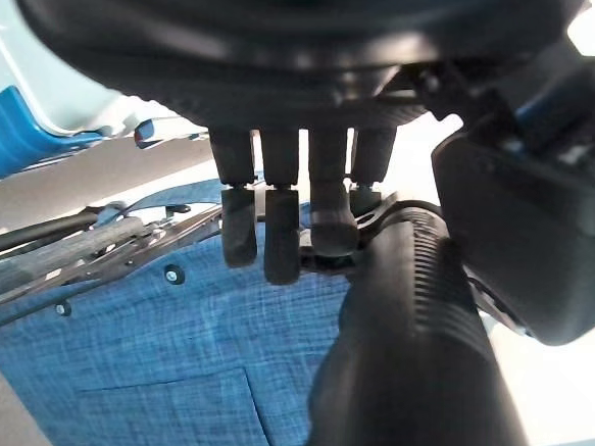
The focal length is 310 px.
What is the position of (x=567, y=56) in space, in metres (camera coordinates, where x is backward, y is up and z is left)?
(-0.050, 0.028, -0.045)

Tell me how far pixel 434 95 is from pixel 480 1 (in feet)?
0.07

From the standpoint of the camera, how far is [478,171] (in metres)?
0.06

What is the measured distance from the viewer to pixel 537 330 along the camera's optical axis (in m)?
0.07

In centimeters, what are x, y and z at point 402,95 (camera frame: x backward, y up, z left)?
(-7.5, 3.1, -2.6)

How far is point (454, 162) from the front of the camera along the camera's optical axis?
0.210ft

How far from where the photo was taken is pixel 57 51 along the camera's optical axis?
5.7cm

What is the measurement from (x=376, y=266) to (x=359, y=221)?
0.05m

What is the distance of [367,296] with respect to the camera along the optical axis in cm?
6.1

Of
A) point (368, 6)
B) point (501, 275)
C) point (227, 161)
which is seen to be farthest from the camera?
point (227, 161)

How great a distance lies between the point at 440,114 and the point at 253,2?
0.04 metres

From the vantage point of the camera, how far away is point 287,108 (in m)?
0.07

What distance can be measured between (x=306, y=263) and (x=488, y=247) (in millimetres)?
70

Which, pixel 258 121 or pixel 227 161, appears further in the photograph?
pixel 227 161

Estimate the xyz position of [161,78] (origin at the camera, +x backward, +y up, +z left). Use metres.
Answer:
(-0.064, 0.029, 0.027)

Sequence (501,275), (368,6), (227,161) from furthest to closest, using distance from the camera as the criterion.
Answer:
1. (227,161)
2. (501,275)
3. (368,6)

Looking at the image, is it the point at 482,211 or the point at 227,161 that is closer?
the point at 482,211

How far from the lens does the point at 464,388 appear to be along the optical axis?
0.145 feet

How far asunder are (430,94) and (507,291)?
0.158 feet

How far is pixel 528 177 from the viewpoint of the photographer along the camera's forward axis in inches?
2.02

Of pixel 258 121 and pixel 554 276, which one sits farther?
pixel 258 121

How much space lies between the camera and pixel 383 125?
91mm
